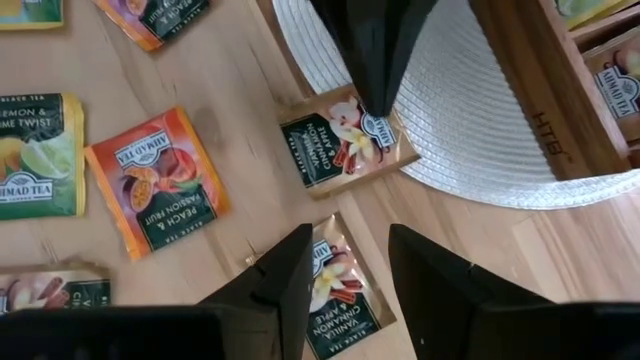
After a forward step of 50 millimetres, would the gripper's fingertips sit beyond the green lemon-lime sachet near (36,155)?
nope
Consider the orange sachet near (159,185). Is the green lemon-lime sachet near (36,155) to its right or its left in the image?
left
